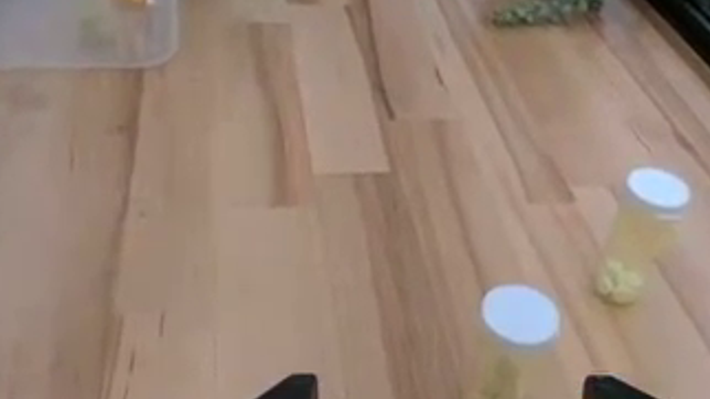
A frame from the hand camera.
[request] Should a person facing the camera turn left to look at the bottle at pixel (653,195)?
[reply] yes
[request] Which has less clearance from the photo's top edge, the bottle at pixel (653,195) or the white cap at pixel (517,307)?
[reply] the bottle
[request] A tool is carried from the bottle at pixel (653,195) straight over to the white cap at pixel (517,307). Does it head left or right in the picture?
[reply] left
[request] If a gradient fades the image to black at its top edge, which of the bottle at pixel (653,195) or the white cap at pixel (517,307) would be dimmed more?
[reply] the bottle
